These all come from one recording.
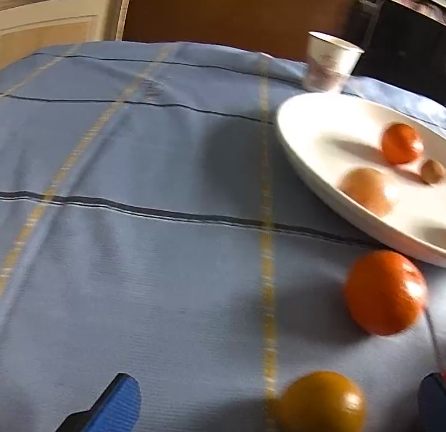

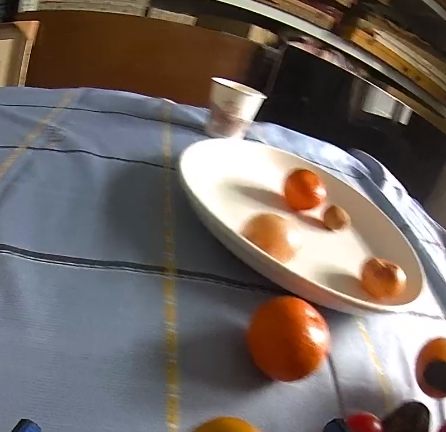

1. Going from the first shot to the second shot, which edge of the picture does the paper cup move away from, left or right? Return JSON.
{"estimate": "right"}
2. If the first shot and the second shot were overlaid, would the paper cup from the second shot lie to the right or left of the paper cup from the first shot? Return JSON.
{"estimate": "left"}
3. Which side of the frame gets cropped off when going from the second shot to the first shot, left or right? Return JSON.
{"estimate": "right"}
